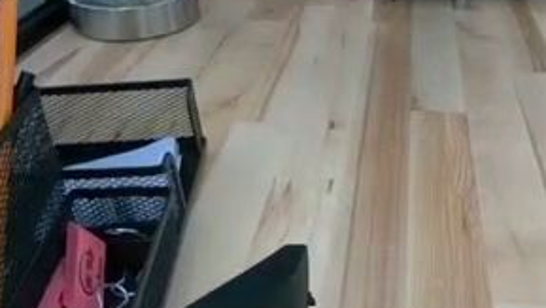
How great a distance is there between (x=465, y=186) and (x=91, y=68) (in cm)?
35.1

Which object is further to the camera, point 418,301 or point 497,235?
point 497,235

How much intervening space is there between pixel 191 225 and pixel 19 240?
100mm

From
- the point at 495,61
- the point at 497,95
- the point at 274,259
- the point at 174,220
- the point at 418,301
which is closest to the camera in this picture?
the point at 274,259

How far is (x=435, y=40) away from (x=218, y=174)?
0.949ft

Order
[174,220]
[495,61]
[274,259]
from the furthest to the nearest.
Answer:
[495,61] → [174,220] → [274,259]

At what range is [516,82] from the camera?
1.648 ft

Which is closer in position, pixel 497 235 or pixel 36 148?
pixel 36 148

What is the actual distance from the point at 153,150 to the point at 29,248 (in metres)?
0.117

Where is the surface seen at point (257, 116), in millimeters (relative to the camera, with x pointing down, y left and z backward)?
(-29, 10, -479)

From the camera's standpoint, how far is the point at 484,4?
0.669m

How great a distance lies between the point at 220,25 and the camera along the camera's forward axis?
652 millimetres

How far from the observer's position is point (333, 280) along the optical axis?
0.322 meters

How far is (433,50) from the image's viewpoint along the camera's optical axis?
567 mm

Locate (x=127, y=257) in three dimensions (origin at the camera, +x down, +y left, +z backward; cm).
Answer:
(5.5, 7.5, -34.2)

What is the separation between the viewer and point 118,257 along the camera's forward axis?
343 mm

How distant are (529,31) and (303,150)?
12.45 inches

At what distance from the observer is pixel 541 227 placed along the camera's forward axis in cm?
34.1

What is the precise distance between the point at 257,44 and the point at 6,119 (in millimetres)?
339

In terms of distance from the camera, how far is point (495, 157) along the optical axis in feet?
1.338

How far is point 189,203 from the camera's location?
0.391 meters

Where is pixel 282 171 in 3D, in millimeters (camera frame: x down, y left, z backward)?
(11, -8, -415)

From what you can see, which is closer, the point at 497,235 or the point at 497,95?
the point at 497,235
